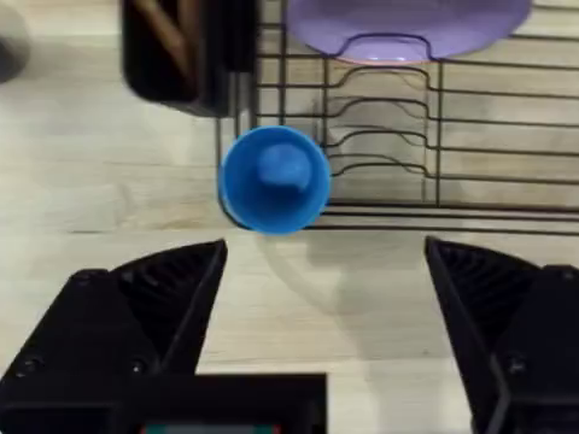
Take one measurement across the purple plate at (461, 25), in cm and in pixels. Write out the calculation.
Actual size ≈ 17.2 cm
Edge pixels: (292, 31), (512, 31)
Apparent size = 512 - 292 = 220 px
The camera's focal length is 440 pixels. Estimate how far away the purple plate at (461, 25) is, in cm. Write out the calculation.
Distance from the camera = focal length × actual size / apparent size = 440 × 17.2 / 220 = 34.4 cm
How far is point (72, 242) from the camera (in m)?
0.42
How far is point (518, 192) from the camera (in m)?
0.44
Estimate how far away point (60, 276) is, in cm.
42.2
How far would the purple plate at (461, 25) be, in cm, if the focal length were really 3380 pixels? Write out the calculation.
Distance from the camera = focal length × actual size / apparent size = 3380 × 17.2 / 220 = 264.3 cm
